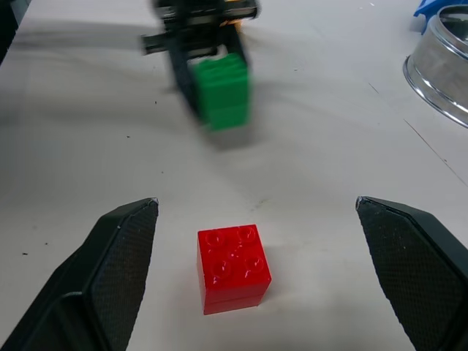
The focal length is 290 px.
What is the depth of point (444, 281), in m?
0.062
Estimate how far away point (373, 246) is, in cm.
9.2
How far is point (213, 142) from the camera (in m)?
0.242
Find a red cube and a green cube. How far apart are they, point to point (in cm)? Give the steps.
Red cube: pixel (235, 277), depth ~ 12.9 cm
Green cube: pixel (221, 78), depth ~ 19.0 cm
Offset across the image ~ 10.9 cm
Depth offset = 19.0 - 12.9 = 6.1 cm
Total distance = sqrt(offset across the image**2 + depth offset**2) = sqrt(10.9**2 + 6.1**2) = 12.5 cm
